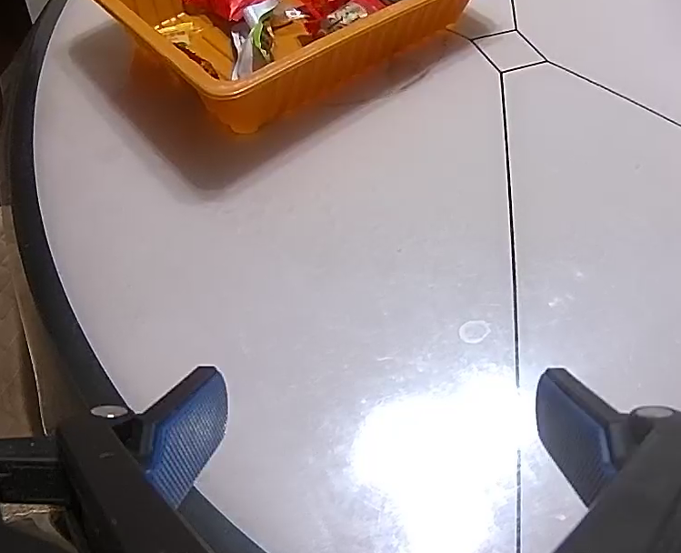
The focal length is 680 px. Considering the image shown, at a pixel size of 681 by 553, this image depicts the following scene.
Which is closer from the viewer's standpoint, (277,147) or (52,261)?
(52,261)

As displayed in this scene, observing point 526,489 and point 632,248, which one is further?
point 632,248

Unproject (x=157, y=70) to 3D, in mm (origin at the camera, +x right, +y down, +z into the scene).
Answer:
(-140, -153, 485)

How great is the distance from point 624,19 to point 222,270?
0.422 metres

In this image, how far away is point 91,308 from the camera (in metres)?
0.368

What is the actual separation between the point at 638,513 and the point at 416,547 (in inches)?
9.71

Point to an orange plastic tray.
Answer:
(418, 22)

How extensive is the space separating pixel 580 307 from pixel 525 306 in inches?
1.28

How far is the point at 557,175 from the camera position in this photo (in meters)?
0.428

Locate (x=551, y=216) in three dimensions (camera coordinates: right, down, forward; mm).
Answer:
(131, -37, 407)

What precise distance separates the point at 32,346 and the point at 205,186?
147 mm

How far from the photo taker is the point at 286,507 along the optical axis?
0.308 meters

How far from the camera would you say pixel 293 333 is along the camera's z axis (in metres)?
0.361

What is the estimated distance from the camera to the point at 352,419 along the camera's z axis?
334 millimetres

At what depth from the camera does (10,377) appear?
2.252ft

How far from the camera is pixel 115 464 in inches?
3.40

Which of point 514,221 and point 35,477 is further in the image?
point 514,221

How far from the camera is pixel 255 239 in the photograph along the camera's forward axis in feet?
1.299
